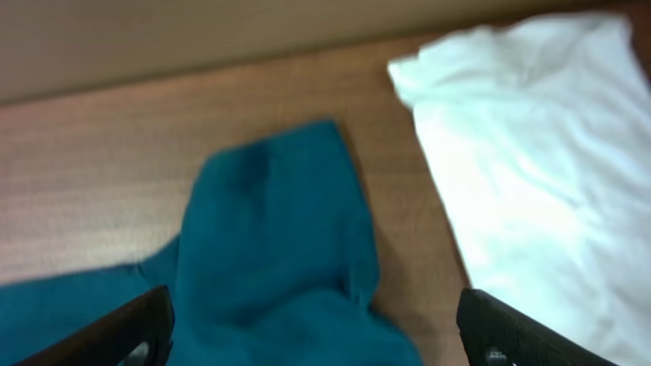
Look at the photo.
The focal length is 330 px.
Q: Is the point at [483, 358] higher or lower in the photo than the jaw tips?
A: lower
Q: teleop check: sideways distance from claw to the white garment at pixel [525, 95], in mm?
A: right by 151mm
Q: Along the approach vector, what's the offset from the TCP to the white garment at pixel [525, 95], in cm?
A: roughly 18cm
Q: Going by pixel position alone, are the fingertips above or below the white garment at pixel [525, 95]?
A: below
